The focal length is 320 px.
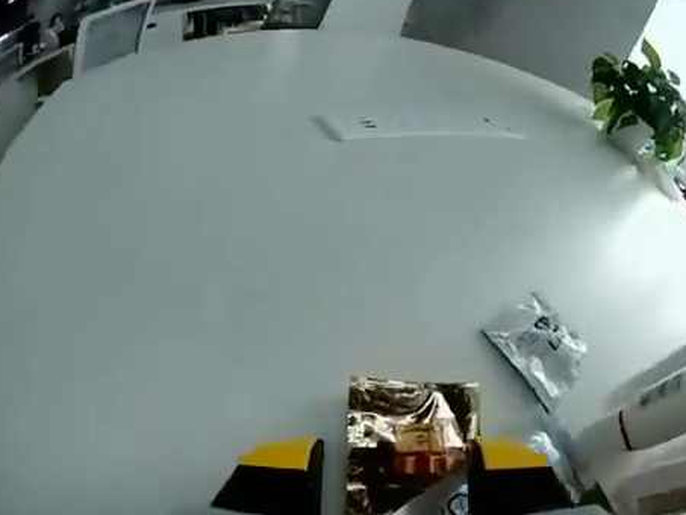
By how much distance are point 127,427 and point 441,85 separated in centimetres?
55.9

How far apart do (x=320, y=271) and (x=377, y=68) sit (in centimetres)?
42.3

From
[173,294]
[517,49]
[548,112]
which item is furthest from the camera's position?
[517,49]

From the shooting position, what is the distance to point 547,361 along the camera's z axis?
0.15 meters

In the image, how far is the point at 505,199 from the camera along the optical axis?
253mm

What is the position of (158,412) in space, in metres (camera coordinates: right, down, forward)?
(-0.086, 0.065, 0.113)

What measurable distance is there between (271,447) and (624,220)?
1.530ft

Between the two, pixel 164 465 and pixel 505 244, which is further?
pixel 505 244

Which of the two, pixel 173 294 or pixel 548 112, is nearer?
pixel 173 294

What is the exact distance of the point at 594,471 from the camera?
0.11 meters

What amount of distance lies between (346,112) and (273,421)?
291 mm

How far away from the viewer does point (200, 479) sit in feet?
0.32

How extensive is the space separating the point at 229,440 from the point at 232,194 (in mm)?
153

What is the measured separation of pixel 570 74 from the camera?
164.0 centimetres

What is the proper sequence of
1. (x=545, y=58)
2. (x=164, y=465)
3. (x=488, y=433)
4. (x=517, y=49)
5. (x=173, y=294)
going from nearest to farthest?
(x=164, y=465)
(x=488, y=433)
(x=173, y=294)
(x=545, y=58)
(x=517, y=49)

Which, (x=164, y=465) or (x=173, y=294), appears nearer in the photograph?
(x=164, y=465)

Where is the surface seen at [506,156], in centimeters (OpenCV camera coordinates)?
(17.9, -11.9, 31.4)

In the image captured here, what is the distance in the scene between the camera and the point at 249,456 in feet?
0.28

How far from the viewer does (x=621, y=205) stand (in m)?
0.33

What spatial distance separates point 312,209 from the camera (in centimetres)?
20.5

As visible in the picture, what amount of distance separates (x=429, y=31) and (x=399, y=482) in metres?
3.62

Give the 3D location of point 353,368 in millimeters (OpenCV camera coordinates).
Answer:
(4, 51, 140)

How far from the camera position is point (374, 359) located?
0.14 meters
